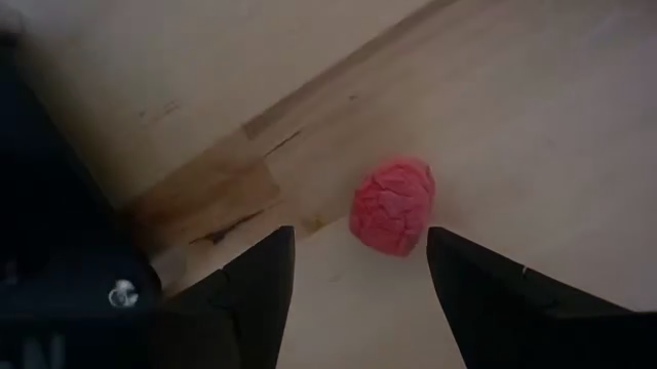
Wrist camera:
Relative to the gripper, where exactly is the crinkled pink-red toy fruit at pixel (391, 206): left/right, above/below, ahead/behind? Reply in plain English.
0.9 cm right, 1.3 cm up and 0.2 cm forward, gripper frame.

